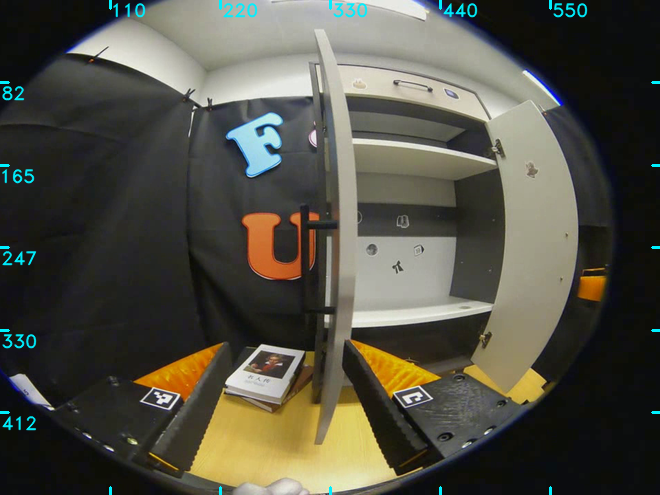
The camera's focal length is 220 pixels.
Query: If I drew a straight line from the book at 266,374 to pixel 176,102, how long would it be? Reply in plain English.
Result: Measured in 3D, the distance from the book at 266,374 to pixel 176,102 is 124.3 cm.
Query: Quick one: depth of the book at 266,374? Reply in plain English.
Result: The image puts the book at 266,374 at a depth of 51.3 cm.
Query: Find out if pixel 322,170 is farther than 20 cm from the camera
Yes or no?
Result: yes
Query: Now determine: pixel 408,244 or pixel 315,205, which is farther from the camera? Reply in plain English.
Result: Depth comparison of pixel 408,244 and pixel 315,205: the farther is pixel 315,205.
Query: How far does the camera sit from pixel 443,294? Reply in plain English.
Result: Along the camera's viewing axis, pixel 443,294 is 76.8 cm out.
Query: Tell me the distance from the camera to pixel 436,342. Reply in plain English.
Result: From the lens, pixel 436,342 is about 68.0 cm away.
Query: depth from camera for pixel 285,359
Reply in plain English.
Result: The z-distance from the camera to pixel 285,359 is 60.8 cm.
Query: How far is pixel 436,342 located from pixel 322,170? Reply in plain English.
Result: The direct distance between pixel 436,342 and pixel 322,170 works out to 75.1 cm.
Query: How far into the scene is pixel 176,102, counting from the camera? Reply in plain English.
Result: From the viewpoint of this photo, pixel 176,102 is 57.9 cm away.
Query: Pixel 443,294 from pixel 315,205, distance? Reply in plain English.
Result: distance from pixel 443,294 to pixel 315,205 is roughly 65.6 cm
